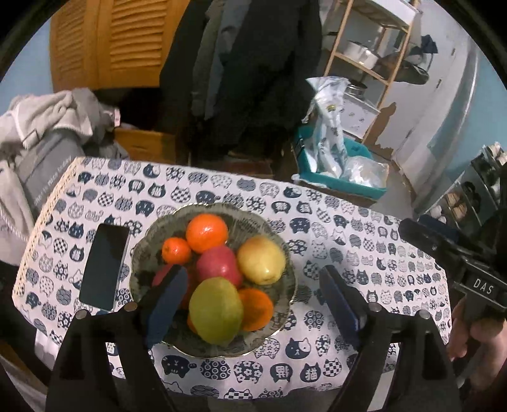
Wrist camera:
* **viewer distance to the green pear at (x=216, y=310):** 18.5 centimeters
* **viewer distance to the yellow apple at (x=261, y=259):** 25.7 centimeters
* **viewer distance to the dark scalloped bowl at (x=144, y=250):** 29.4 centimeters
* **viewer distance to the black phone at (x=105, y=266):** 25.4 centimeters
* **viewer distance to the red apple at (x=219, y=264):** 24.7 centimeters
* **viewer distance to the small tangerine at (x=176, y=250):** 27.6 centimeters
